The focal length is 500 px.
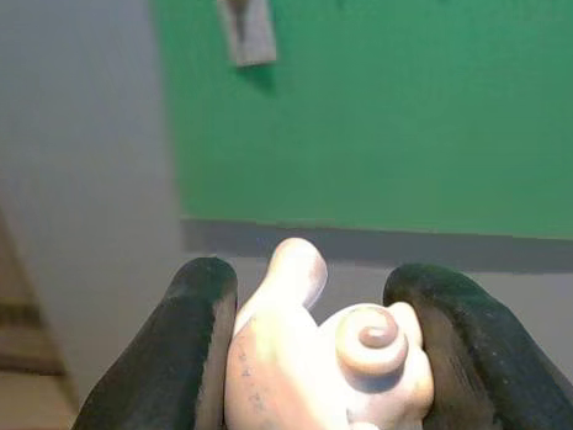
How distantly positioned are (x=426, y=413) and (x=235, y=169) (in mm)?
490

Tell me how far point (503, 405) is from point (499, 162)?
49.7cm

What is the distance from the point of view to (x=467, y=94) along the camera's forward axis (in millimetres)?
487

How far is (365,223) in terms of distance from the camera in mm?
567

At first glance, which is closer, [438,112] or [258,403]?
[258,403]

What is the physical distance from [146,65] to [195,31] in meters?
0.07

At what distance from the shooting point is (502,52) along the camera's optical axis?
1.531 ft

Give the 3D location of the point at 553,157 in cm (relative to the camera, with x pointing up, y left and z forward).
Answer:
(5.7, -26.6, 50.4)

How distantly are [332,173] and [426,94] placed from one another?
0.407 ft

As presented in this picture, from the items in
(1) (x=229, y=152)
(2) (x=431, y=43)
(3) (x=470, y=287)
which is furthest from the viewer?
(1) (x=229, y=152)

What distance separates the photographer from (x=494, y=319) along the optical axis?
0.241 feet

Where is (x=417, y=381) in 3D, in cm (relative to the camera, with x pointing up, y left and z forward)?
(-2.7, -2.1, 7.9)

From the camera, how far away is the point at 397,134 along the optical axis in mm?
514

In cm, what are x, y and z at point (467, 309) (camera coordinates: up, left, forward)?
(-1.4, -2.8, 7.6)

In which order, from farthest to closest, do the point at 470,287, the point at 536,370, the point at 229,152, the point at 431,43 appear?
the point at 229,152 → the point at 431,43 → the point at 470,287 → the point at 536,370

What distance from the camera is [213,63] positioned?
506mm

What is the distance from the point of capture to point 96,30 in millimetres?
521

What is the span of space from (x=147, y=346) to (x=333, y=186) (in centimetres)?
49.1

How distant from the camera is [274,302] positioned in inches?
3.45

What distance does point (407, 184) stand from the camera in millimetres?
537

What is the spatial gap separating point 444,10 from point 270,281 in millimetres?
435

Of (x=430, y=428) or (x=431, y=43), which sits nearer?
(x=430, y=428)
